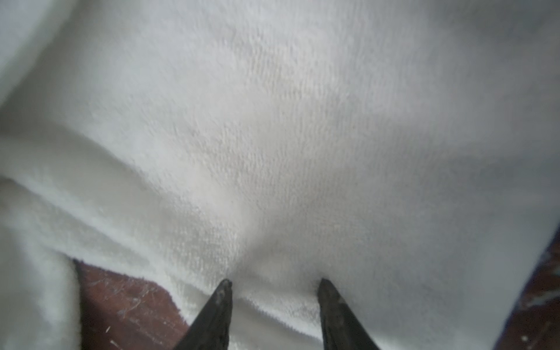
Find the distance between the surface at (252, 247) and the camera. 9.5 cm
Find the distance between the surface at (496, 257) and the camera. 8.1 cm
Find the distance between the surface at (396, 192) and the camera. 8.2 cm
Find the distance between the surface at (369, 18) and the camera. 7.0 cm
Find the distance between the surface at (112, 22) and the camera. 8.0 cm
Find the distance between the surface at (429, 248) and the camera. 8.5 cm
